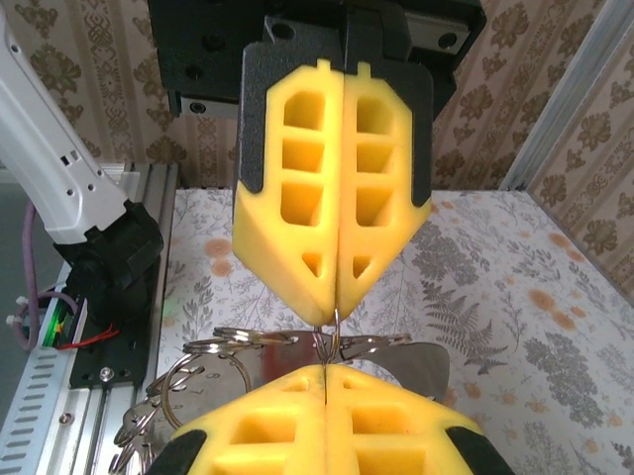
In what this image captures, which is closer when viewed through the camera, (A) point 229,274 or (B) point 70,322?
(B) point 70,322

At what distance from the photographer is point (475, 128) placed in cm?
77.5

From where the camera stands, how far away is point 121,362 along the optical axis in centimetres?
41.2

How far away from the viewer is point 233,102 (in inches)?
5.42

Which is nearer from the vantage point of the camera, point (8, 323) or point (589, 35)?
point (8, 323)

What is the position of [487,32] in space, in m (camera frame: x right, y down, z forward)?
(0.281, -0.344, 0.641)

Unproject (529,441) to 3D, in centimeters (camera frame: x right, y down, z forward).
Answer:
(23.3, 22.8, 42.6)

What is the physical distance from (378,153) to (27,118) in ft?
1.046

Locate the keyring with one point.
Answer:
(338, 333)

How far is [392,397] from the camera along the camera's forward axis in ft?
0.239

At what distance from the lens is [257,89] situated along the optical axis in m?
0.094

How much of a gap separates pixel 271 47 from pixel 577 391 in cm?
56.5

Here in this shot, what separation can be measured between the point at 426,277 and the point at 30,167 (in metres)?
0.500

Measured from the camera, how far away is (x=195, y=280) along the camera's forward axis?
518 mm

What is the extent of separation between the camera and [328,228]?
9.4cm

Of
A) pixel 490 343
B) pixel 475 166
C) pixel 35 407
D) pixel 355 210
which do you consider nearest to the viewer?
pixel 355 210

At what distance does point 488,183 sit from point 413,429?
0.920 meters

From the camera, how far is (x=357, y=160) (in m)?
0.102
